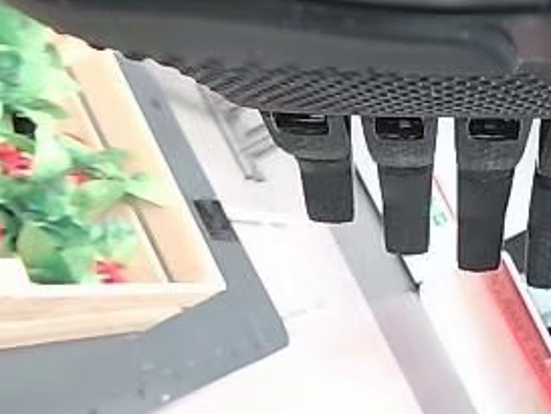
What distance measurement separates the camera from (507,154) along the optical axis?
0.135 meters

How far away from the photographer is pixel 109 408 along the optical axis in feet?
2.078

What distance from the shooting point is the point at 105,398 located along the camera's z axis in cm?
63.8

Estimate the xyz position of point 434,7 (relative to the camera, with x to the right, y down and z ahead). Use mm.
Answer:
(14, -17, 54)

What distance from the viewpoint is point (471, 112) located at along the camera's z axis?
0.316 feet

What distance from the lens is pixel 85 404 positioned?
2.005 feet

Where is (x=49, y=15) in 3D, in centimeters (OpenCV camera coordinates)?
(-1.9, -1.6, 6.4)

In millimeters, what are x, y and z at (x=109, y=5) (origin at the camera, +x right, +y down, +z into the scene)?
(-13, -17, 61)

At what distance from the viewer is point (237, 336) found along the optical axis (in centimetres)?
98.0

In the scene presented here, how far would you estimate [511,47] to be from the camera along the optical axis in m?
0.057

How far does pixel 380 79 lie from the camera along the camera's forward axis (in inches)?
3.35

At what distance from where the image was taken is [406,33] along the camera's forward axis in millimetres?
57
